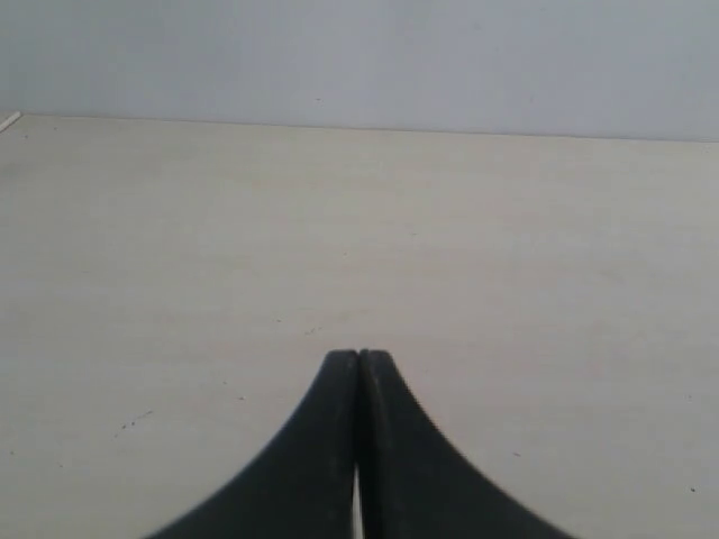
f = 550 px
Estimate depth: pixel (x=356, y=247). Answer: about 46.6 centimeters
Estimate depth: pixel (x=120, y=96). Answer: about 63.5 centimeters
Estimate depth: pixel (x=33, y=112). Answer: about 64.8 centimeters
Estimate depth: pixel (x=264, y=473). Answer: about 7.1 centimeters
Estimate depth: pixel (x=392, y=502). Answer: about 6.5 centimeters
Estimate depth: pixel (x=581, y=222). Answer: about 51.7 centimeters
